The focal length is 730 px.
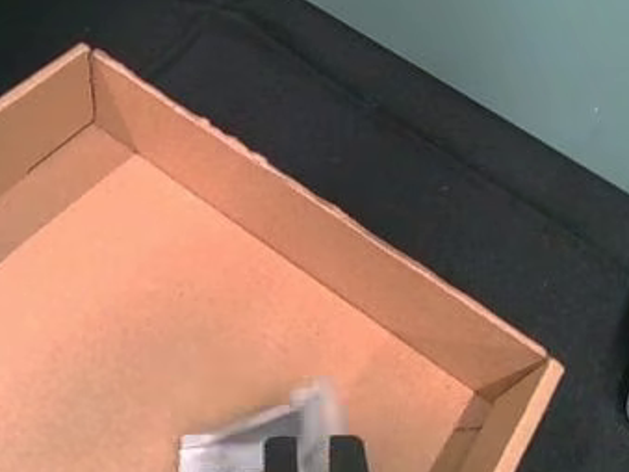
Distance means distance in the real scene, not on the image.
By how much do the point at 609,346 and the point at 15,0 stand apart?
293 mm

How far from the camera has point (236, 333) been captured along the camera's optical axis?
25.8cm

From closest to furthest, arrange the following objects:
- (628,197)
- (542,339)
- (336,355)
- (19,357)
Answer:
(19,357) < (336,355) < (542,339) < (628,197)

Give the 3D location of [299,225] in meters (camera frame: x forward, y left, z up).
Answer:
(0.262, 0.006, 0.004)

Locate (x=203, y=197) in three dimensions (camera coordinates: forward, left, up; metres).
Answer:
(0.283, 0.044, 0.015)

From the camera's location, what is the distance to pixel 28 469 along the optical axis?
0.218m

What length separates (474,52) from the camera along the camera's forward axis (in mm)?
656

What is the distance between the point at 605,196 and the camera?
0.333 m

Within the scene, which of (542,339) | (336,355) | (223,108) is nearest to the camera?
(336,355)

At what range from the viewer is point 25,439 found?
222 mm

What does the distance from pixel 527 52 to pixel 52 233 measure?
1.581ft

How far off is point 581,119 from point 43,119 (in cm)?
50.5

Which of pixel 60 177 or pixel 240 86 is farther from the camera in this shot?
pixel 240 86

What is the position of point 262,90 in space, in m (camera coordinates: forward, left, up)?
(0.323, 0.023, 0.065)

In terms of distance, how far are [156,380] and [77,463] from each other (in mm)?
36

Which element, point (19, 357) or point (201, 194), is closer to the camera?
point (19, 357)

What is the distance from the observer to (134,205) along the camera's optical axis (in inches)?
10.87

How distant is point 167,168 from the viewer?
283 millimetres

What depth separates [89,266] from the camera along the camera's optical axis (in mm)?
258

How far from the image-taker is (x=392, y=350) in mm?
269

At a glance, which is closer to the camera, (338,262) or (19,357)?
(19,357)

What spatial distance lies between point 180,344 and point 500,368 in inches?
4.27

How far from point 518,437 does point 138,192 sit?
16.0 centimetres
